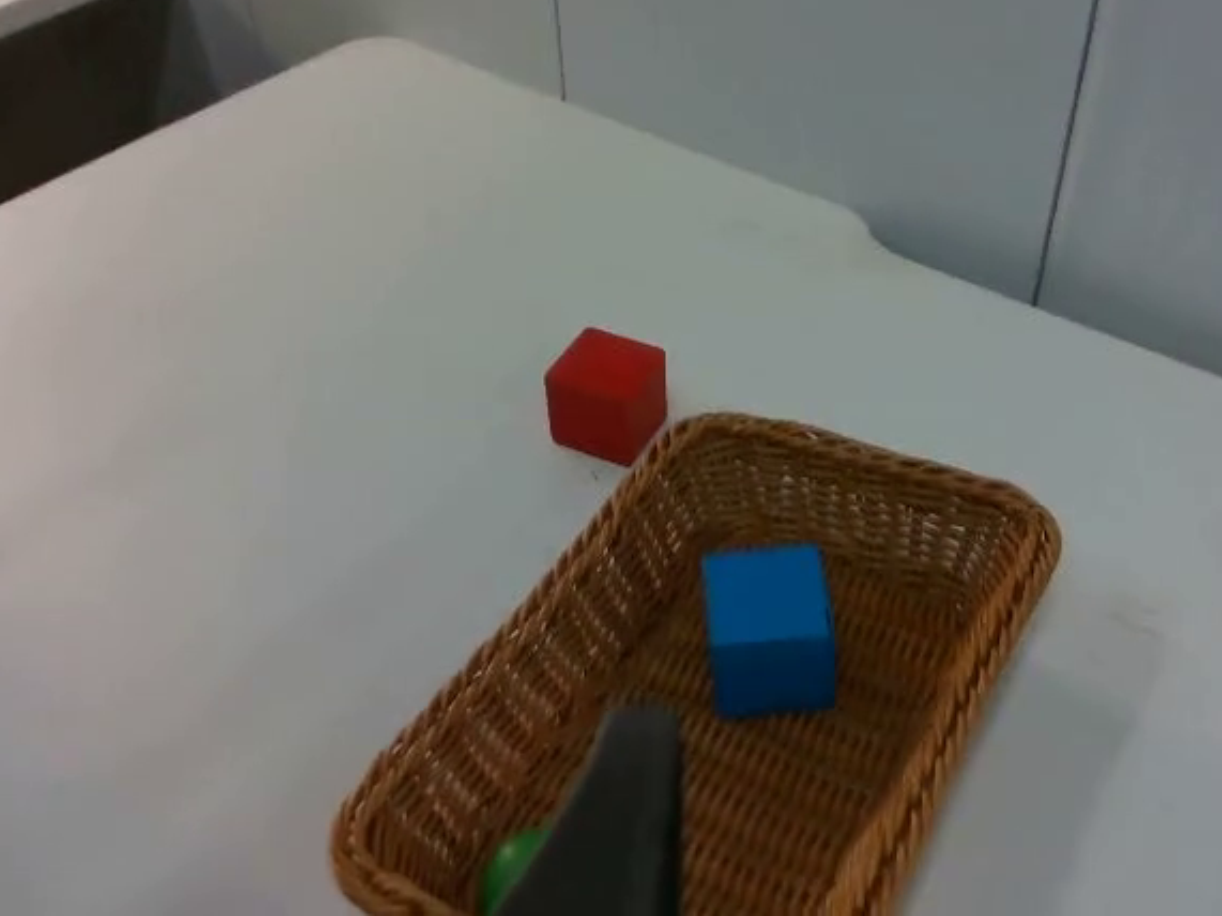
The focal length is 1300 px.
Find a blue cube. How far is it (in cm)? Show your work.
Location: (771, 628)
Edge pixels: (762, 548), (778, 712)
Apparent size = sqrt((778 - 762)^2 + (712 - 548)^2) = 165 px
Physical size: about 6.9 cm
Distance from the camera = focal length * physical size / apparent size = 1300 * 6.9 / 165 = 54.4 cm
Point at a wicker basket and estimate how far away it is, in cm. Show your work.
Location: (807, 810)
Edge pixels: (513, 615), (931, 814)
Apparent size = sqrt((931 - 513)^2 + (814 - 615)^2) = 463 px
Physical size: about 18.4 cm
Distance from the camera = focal length * physical size / apparent size = 1300 * 18.4 / 463 = 51.7 cm
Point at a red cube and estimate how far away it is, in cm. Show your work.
Location: (608, 386)
Edge pixels: (547, 377), (666, 414)
Apparent size = sqrt((666 - 547)^2 + (414 - 377)^2) = 125 px
Physical size: about 6.8 cm
Distance from the camera = focal length * physical size / apparent size = 1300 * 6.8 / 125 = 70.7 cm
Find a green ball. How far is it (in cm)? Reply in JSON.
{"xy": [499, 867], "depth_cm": 46.5}
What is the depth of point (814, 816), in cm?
51.8
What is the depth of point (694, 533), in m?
0.630
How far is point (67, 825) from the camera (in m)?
0.537
